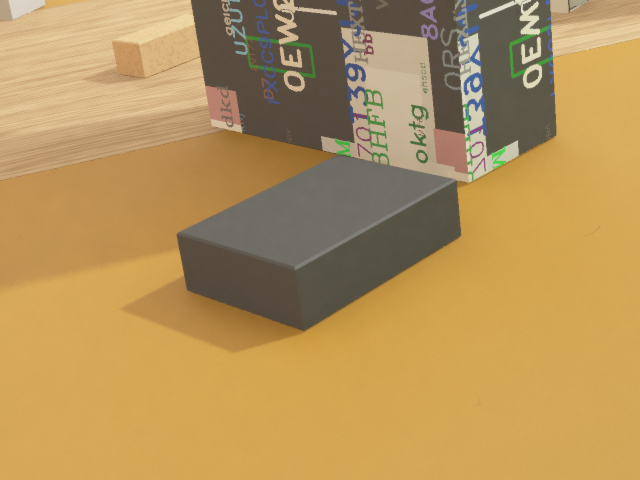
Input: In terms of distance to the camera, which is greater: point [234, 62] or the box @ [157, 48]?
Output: the box @ [157, 48]
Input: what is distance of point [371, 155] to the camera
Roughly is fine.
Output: ~537mm
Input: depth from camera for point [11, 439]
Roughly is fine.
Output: ~364mm
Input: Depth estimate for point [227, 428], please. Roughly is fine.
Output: ~355mm
